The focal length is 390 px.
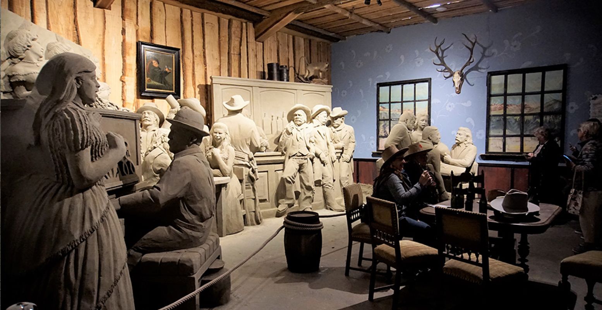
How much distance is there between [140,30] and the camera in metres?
6.75

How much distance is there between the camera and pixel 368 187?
385 inches

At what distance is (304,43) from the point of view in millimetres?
10008

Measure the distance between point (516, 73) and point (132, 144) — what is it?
24.8 ft

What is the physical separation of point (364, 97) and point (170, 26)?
5103 mm

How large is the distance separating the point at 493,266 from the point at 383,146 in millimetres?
6743

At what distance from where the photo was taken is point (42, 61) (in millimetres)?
3314

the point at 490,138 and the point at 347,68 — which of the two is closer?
the point at 490,138

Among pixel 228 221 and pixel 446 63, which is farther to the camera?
pixel 446 63

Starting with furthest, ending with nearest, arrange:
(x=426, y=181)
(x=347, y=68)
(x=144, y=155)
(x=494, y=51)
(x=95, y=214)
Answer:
(x=347, y=68), (x=494, y=51), (x=144, y=155), (x=426, y=181), (x=95, y=214)

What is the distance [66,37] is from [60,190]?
479 cm

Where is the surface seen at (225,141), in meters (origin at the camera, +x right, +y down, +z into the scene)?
(-1.17, -0.21, 6.07)

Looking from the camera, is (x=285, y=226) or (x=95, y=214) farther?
(x=285, y=226)

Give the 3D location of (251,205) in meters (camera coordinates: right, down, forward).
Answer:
(-0.85, 0.87, 6.73)

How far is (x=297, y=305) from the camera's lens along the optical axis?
3586mm

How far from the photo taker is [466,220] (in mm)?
2904

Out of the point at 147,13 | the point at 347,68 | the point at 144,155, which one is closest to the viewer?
the point at 144,155

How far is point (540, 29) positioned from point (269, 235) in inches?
258

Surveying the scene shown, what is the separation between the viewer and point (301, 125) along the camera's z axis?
24.7 ft

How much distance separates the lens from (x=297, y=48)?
32.2ft

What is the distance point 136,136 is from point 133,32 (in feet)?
13.5

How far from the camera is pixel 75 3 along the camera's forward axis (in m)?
5.88

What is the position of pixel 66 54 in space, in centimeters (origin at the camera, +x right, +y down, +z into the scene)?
(-120, -52, 199)
